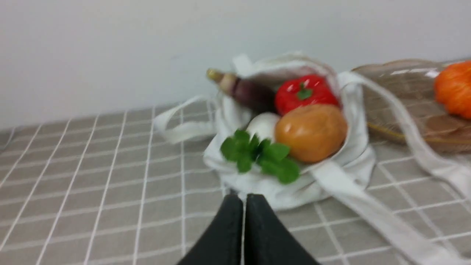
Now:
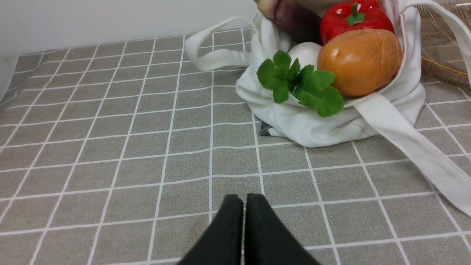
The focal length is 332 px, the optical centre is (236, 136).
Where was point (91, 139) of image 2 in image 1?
[63, 216]
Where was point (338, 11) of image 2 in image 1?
[289, 89]
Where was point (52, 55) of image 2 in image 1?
[23, 131]
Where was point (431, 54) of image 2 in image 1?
[378, 116]
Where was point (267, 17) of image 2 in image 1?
[228, 94]
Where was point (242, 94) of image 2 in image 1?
[210, 162]
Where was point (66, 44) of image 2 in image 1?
[38, 120]
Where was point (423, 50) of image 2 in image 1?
[368, 115]
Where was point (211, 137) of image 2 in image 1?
[183, 206]
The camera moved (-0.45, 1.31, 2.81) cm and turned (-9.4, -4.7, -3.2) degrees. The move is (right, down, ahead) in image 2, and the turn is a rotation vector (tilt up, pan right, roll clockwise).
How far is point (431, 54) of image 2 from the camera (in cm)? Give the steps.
In image 1: (378, 116)
Lens distortion: small
With the camera's turn undone = (378, 116) rotated by (9.4, 4.7, 3.2) degrees = (418, 68)
Disparity in y = 68 − 54 = 14 px
Pixels from centre = 68 − 136 = -68 px
Depth = (focal length × move down − pixels from centre × move ahead) ÷ disparity = (332 × 1.31 − (-68) × 2.81) ÷ 14 = (434.92 − (-191.08)) ÷ 14 = 626 ÷ 14 = 44.7 cm
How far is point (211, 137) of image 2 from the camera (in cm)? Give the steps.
In image 1: (183, 206)
Lens distortion: small
With the camera's turn undone = (183, 206) rotated by (9.4, 4.7, 3.2) degrees = (209, 148)
Disparity in y = 148 − 137 = 11 px
Pixels from centre = 148 − 136 = 12 px
Depth = (focal length × move down − pixels from centre × move ahead) ÷ disparity = (332 × 1.31 − 12 × 2.81) ÷ 11 = (434.92 − 33.72) ÷ 11 = 401.2 ÷ 11 = 36.5 cm
